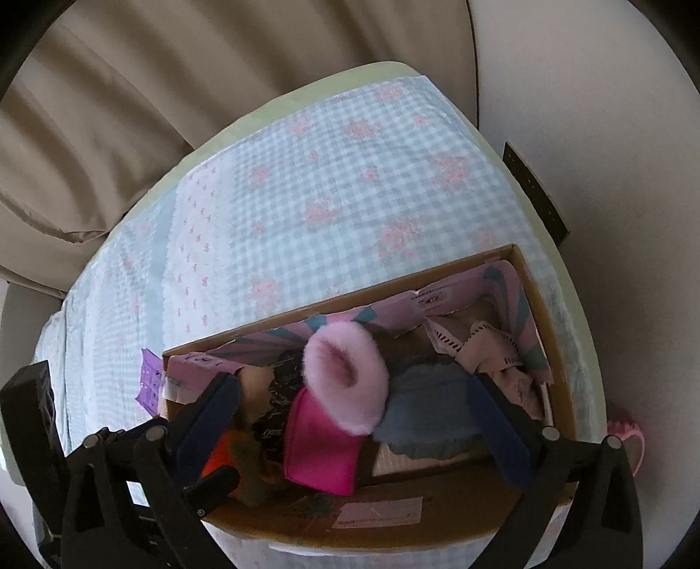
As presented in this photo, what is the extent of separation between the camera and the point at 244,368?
27.8cm

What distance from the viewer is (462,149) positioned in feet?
0.911

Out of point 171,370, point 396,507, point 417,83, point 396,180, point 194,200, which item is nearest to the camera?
point 396,507

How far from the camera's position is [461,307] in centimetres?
21.0

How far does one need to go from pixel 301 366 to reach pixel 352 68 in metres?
0.594

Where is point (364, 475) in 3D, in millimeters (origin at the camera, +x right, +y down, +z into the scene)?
(13, 164, 210)

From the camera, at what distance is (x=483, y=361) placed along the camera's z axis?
0.508 feet

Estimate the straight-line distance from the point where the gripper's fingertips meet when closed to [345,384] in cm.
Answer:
4.2

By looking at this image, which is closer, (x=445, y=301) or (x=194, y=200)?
(x=445, y=301)

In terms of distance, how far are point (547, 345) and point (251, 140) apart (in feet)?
1.751

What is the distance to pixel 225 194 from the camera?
39.6cm

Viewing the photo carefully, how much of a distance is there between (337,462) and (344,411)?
61 millimetres

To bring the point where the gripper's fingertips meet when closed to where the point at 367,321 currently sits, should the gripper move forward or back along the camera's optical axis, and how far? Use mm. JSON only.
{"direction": "forward", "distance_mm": 61}

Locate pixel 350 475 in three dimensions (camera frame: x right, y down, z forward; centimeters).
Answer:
(0.0, 14.2, 18.1)

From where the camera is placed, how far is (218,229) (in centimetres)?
37.6

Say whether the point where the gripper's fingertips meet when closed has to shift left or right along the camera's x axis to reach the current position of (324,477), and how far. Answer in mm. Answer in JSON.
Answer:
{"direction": "left", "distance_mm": 22}

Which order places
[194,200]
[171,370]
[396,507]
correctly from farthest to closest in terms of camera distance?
[194,200] → [171,370] → [396,507]

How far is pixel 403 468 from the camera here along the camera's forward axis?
0.665 feet

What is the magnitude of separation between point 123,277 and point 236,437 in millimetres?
538

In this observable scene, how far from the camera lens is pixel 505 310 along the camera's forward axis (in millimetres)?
181

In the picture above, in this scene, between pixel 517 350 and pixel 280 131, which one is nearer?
pixel 517 350

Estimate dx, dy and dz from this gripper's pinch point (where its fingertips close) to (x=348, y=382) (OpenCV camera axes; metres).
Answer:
(-0.002, 0.018, 0.038)

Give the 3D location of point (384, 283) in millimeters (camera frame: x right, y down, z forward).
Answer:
(21, -8, 164)

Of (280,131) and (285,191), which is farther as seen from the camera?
(280,131)

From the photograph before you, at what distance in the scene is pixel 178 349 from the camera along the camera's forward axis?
0.209m

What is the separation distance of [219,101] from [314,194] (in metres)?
0.458

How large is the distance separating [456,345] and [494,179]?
21.0 centimetres
